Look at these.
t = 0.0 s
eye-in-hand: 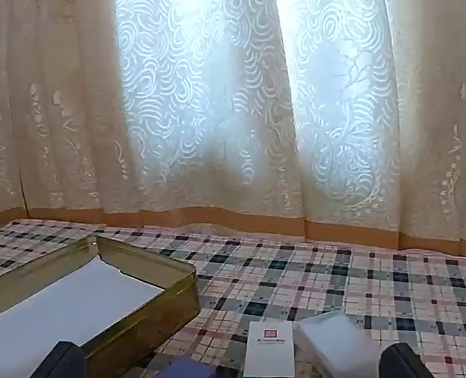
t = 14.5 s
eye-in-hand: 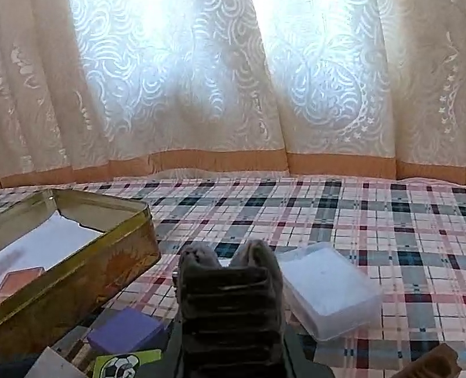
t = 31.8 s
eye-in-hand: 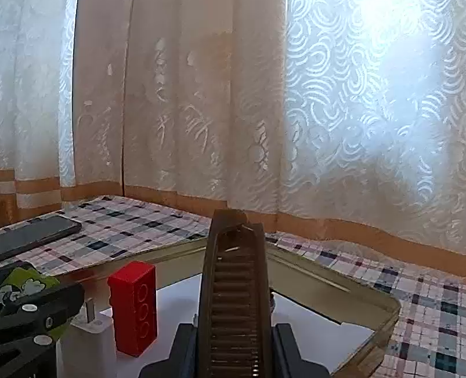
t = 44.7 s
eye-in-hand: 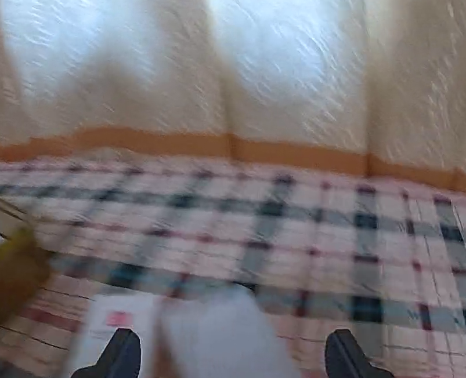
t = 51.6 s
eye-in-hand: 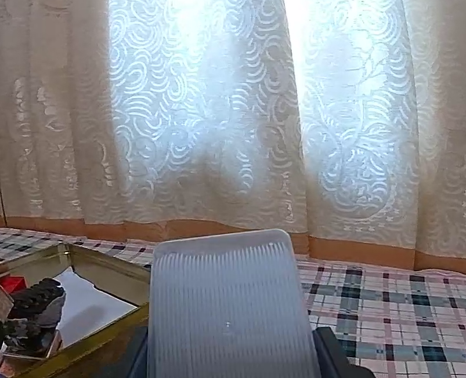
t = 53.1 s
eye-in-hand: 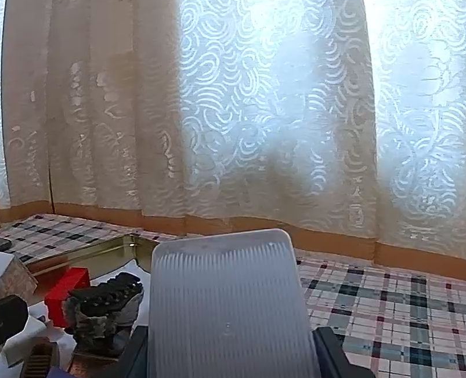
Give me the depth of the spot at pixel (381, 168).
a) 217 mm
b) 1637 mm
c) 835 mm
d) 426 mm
d
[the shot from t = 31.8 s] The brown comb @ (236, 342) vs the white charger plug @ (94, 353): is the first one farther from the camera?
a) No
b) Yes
a
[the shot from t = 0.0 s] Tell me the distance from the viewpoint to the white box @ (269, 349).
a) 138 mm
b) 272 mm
b
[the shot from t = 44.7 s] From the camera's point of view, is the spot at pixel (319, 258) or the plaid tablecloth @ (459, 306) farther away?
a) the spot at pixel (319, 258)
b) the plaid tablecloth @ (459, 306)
a
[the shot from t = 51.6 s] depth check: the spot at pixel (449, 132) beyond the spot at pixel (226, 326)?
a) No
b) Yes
b
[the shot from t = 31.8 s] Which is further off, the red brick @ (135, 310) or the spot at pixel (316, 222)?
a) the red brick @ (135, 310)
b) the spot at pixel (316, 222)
b
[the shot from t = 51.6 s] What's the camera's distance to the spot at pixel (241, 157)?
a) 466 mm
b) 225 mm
a
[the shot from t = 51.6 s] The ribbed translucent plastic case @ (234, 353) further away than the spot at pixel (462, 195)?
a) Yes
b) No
b
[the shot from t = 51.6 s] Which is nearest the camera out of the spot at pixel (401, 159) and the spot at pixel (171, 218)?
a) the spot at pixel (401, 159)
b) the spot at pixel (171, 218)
a
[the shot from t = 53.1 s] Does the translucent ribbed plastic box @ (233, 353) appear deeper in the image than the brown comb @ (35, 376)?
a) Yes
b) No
b
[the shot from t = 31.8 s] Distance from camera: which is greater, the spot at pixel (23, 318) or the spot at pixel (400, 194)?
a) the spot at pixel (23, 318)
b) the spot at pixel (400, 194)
b
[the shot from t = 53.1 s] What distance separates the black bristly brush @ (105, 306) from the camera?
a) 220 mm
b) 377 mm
a
